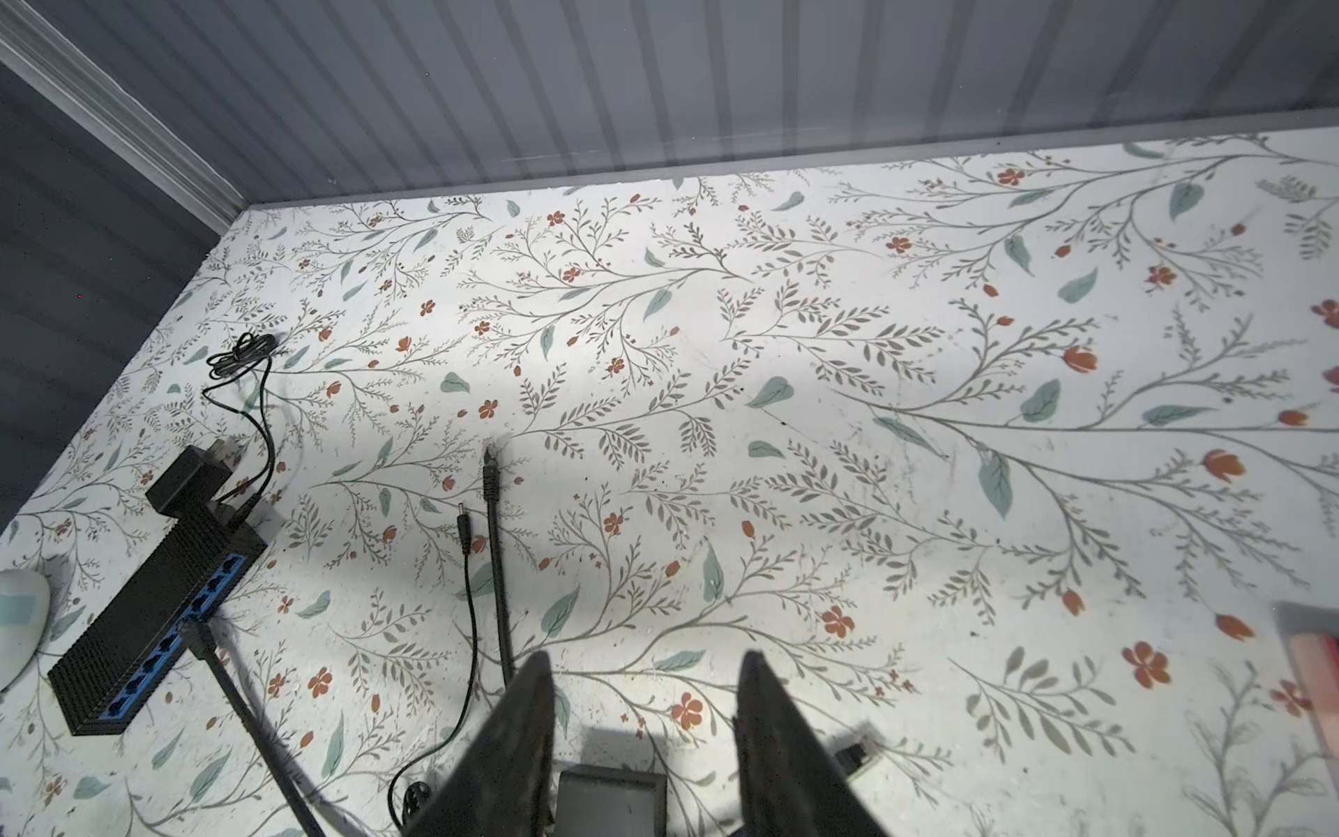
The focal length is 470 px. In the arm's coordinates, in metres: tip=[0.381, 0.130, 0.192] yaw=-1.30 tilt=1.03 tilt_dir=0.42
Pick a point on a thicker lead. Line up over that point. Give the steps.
Thicker lead: at (490, 464)
Going straight down, the gripper lands at: (728, 696)
Error right in the picture ≈ -0.152 m
Error up in the picture ≈ 0.137 m
Picture right, in the arm's axes = (cos(yaw), sin(yaw)) = (cos(-1.30), sin(-1.30)) = (0.267, -0.964)
Picture up, in the arm's axes = (-sin(yaw), cos(yaw)) = (0.964, 0.267)
Move = error right · picture right + error up · picture up = -0.152 · (0.267, -0.964) + 0.137 · (0.964, 0.267) = (0.091, 0.183) m
Target = tip + move = (0.381, 0.130) + (0.091, 0.183) = (0.472, 0.313) m
Length of the move = √(0.091² + 0.183²) = 0.204 m
Lined up already (within 0.02 m)? 0.204 ≥ 0.02, so no
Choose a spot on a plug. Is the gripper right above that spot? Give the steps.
Plug: at (463, 515)
Going straight down, the gripper lands at: (728, 696)
Error right in the picture ≈ -0.172 m
Error up in the picture ≈ 0.106 m
Picture right, in the arm's axes = (cos(yaw), sin(yaw)) = (cos(-1.30), sin(-1.30)) = (0.267, -0.964)
Picture up, in the arm's axes = (-sin(yaw), cos(yaw)) = (0.964, 0.267)
Move = error right · picture right + error up · picture up = -0.172 · (0.267, -0.964) + 0.106 · (0.964, 0.267) = (0.056, 0.194) m
Target = tip + move = (0.381, 0.130) + (0.056, 0.194) = (0.437, 0.324) m
Length of the move = √(0.056² + 0.194²) = 0.202 m
Lined up (within 0.02 m)? 0.202 ≥ 0.02, so no
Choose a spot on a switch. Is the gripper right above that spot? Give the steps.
Switch: at (157, 609)
Going straight down, the gripper lands at: (728, 696)
Error right in the picture ≈ -0.401 m
Error up in the picture ≈ 0.056 m
Picture right, in the arm's axes = (cos(yaw), sin(yaw)) = (cos(-1.30), sin(-1.30)) = (0.267, -0.964)
Picture up, in the arm's axes = (-sin(yaw), cos(yaw)) = (0.964, 0.267)
Move = error right · picture right + error up · picture up = -0.401 · (0.267, -0.964) + 0.056 · (0.964, 0.267) = (-0.053, 0.402) m
Target = tip + move = (0.381, 0.130) + (-0.053, 0.402) = (0.328, 0.532) m
Length of the move = √((-0.053)² + 0.402²) = 0.405 m
Lined up (within 0.02 m)? 0.405 ≥ 0.02, so no
